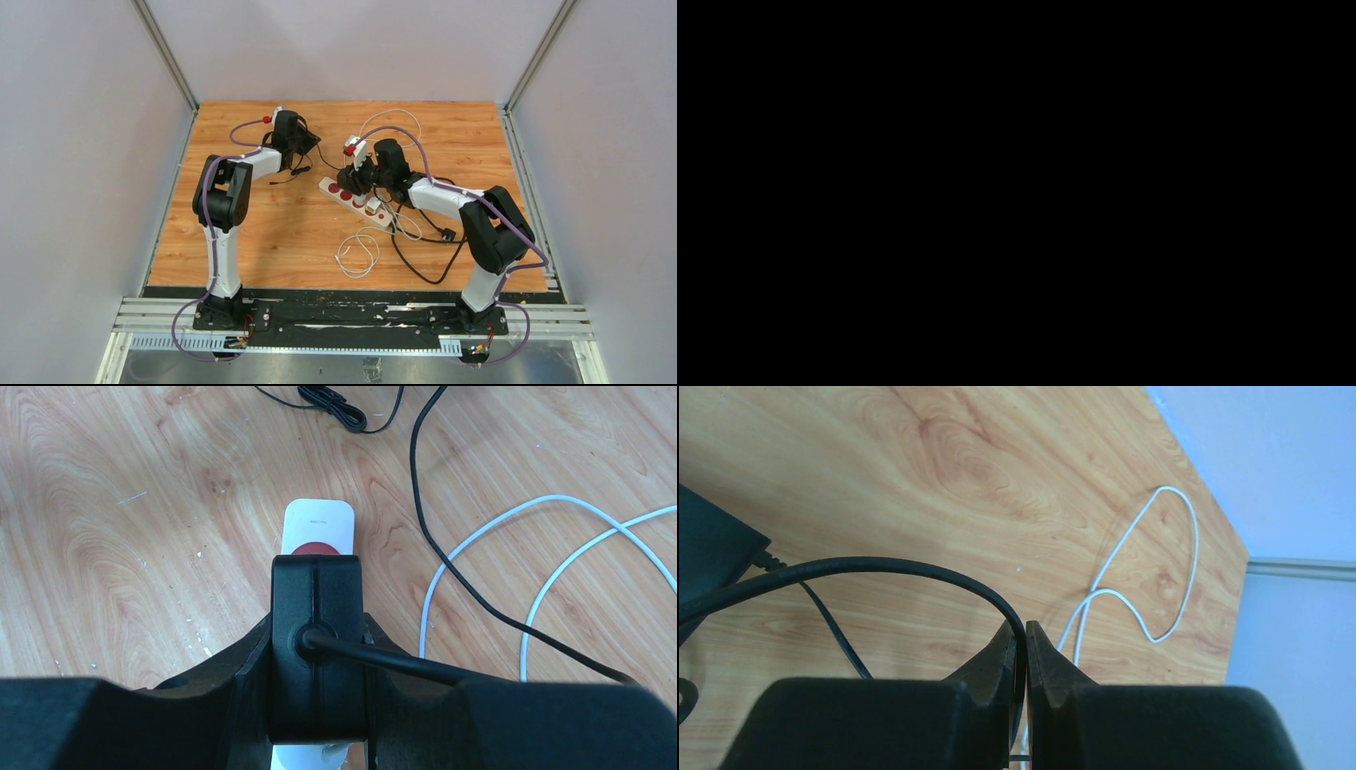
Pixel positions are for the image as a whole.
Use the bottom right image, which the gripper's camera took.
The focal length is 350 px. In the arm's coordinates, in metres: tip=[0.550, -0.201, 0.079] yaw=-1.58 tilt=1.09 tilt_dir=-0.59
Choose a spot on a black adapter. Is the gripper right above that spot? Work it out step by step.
Black adapter: at (706, 550)
Where the gripper would land: (945, 611)
Error right in the picture ≈ -0.099 m
Error up in the picture ≈ 0.028 m
Picture right, in the arm's axes = (cos(yaw), sin(yaw)) = (cos(-1.58), sin(-1.58)) = (-0.009, -1.000)
Picture up, in the arm's axes = (-sin(yaw), cos(yaw)) = (1.000, -0.009)
Move = error right * picture right + error up * picture up = -0.099 * (-0.009, -1.000) + 0.028 * (1.000, -0.009) = (0.029, 0.099) m
Goal = tip + move = (0.550, -0.201) + (0.029, 0.099) = (0.579, -0.102) m
Length of the move = sqrt(0.029^2 + 0.099^2) = 0.103 m
Lined up (within 0.02 m)? 0.103 >= 0.02, so no
